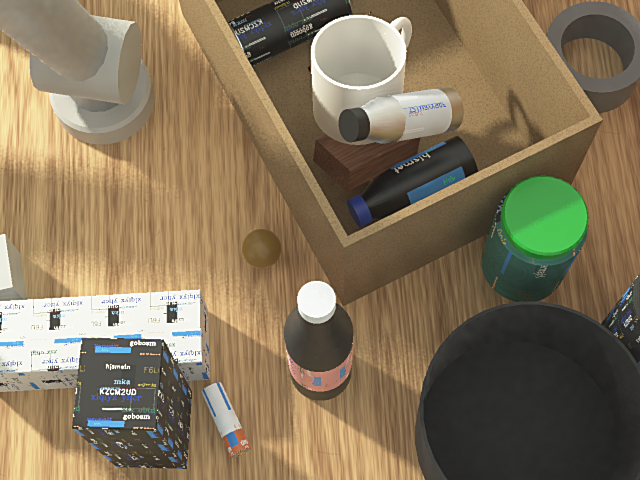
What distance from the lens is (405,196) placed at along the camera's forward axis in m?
1.105

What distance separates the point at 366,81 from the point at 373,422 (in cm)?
33.9

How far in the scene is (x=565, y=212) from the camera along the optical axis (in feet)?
3.292

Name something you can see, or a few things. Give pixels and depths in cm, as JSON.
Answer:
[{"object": "can", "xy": [284, 25], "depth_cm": 117.3}, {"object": "mug", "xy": [356, 64], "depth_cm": 112.6}]

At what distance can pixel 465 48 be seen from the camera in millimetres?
1215

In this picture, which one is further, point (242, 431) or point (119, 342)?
point (242, 431)

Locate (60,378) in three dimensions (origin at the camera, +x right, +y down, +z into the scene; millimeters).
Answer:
(-244, 130, 1057)

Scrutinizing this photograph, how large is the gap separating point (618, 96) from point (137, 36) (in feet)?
1.623

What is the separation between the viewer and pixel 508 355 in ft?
3.592

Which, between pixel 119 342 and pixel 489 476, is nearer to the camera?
pixel 119 342

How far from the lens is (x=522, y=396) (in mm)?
1081

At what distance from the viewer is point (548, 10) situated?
4.049ft

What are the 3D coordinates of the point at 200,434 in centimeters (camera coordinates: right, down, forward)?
(-11.4, 18.6, 107.7)

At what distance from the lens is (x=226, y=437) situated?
1.056 meters

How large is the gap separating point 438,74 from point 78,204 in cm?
40.4

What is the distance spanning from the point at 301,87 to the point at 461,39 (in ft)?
0.593

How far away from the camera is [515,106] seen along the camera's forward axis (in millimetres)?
1157

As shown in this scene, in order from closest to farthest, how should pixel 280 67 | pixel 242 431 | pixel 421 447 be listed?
1. pixel 421 447
2. pixel 242 431
3. pixel 280 67
